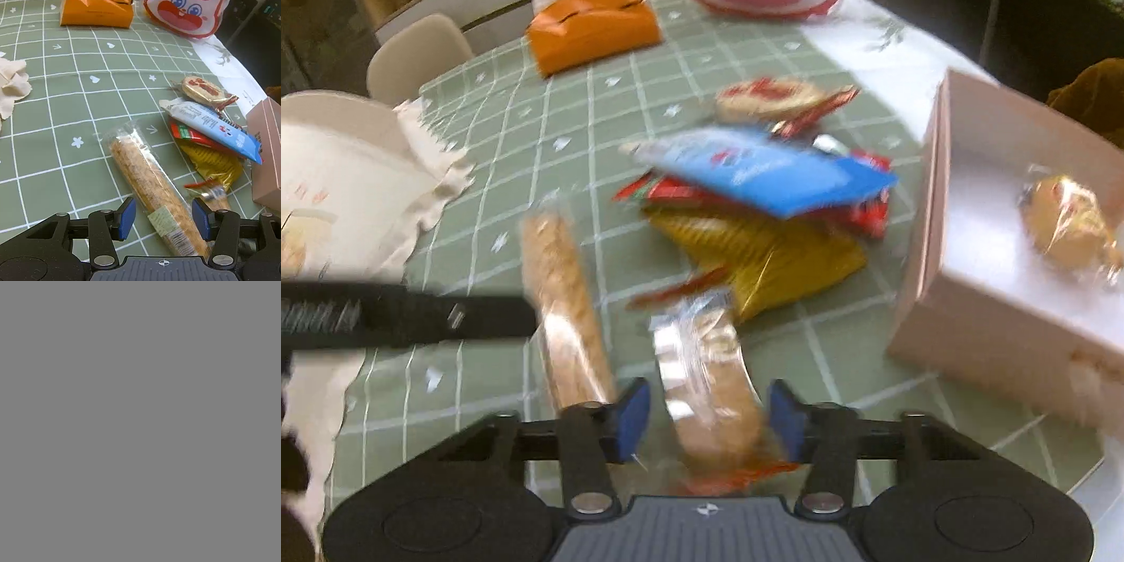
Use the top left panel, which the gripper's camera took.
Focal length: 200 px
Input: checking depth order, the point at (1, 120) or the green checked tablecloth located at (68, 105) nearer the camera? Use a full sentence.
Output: Of the point at (1, 120) and the green checked tablecloth located at (68, 105), the shallower in depth is the point at (1, 120).
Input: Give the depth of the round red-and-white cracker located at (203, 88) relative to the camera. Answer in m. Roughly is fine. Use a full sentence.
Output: The round red-and-white cracker located at (203, 88) appears at a camera distance of 0.31 meters.
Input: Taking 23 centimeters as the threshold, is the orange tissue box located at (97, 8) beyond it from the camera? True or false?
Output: True.
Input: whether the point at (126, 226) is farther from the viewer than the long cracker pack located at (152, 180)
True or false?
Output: False.
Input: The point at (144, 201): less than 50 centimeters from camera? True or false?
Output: True.
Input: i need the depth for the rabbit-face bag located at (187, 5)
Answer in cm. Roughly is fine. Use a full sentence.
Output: In this image, the depth of the rabbit-face bag located at (187, 5) is roughly 40 centimeters.
